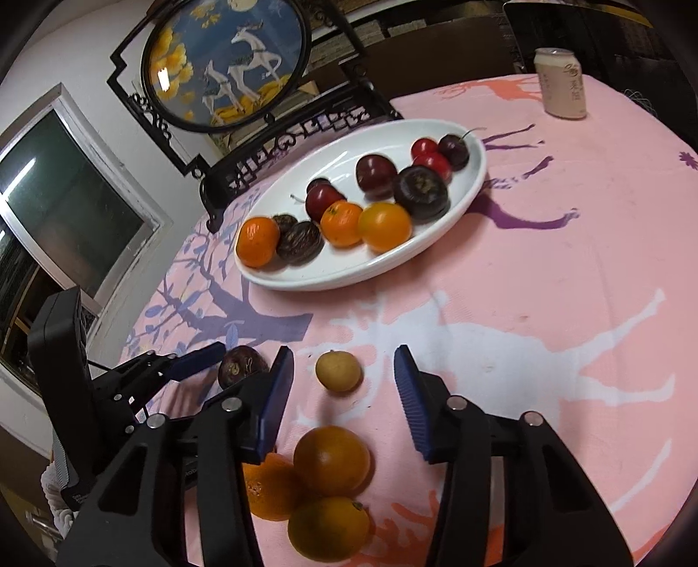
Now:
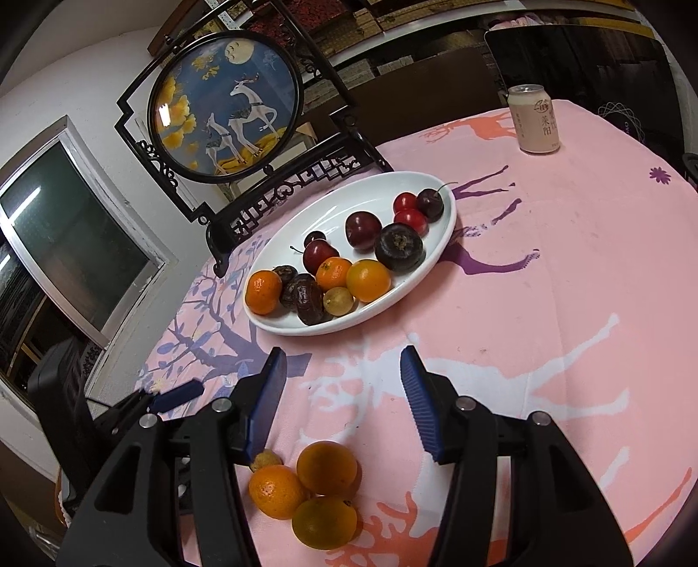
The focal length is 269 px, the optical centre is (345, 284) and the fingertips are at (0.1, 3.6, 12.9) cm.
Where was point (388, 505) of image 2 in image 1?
[407, 506]
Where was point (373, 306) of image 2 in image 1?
[389, 258]
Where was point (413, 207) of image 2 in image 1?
[435, 152]
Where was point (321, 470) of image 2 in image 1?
[324, 466]
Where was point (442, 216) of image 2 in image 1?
[468, 164]
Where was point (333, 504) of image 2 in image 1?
[340, 508]
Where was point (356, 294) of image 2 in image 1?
[369, 242]
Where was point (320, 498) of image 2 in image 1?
[324, 500]
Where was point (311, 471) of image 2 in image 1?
[313, 466]
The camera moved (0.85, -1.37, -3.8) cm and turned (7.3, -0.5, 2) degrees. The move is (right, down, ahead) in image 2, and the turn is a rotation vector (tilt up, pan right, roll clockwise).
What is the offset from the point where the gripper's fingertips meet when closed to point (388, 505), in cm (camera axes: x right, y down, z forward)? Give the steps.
Match in image 1: (407, 506)
Lens distortion: significant, but it mostly cancels in the depth
Corrected for the turn = (407, 506) rotated by (-7.3, 0.5, -2) degrees = (427, 569)
Disparity in y = 569 - 505 = 64 px
Pixels from centre = 569 - 284 = 285 px
Depth = (focal length × move down - pixels from centre × move ahead) / disparity = (269 × (-1.37) - 285 × (-3.8)) / 64 = (-368.53 - (-1083)) / 64 = 714.47 / 64 = 11.2 cm
Right of the camera ≈ 2.4 cm
Down from the camera ≈ 12.4 cm
From the fingertips = (right, down, depth) - fingertips = (2.4, 12.4, 11.2) - (0.1, 3.6, 12.9) = (2.3, 8.8, -1.7) cm
Between the fingers? no
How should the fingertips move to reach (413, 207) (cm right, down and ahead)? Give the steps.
Match in image 1: (435, 152)
Lens distortion: too large to triangulate
Estimated depth ≈ 25.8 cm
Right of the camera ≈ 6.9 cm
Down from the camera ≈ -7.8 cm
From the fingertips = (right, down, depth) - fingertips = (6.9, -7.8, 25.8) - (0.1, 3.6, 12.9) = (6.8, -11.4, 12.9) cm
Between the fingers? no
